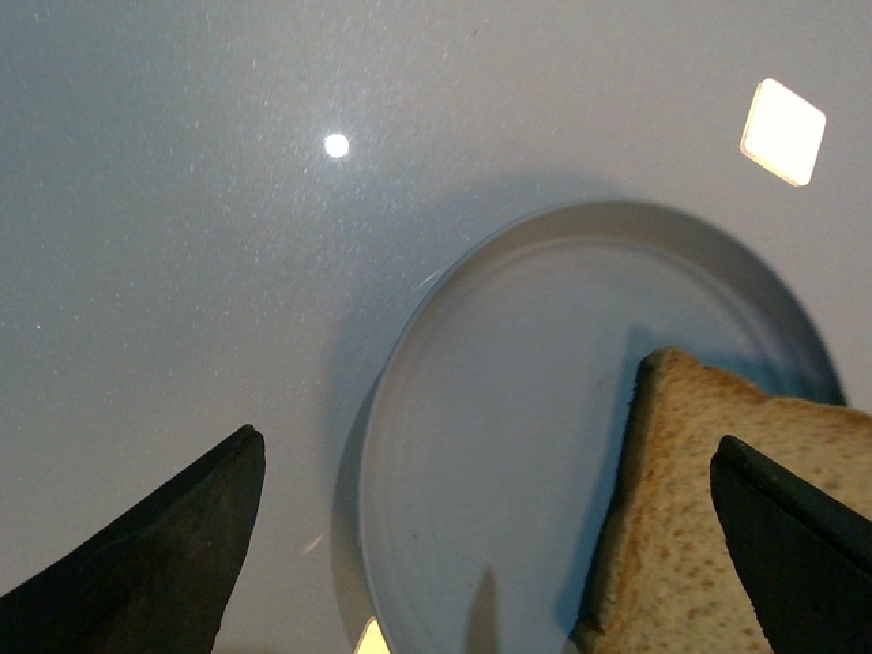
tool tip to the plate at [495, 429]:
9.1 cm
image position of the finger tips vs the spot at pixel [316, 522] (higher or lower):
higher
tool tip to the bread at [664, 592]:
11.9 cm
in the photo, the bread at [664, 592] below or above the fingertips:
below
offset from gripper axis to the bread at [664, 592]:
right by 6.7 cm, then down by 9.3 cm
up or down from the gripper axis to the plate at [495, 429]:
down
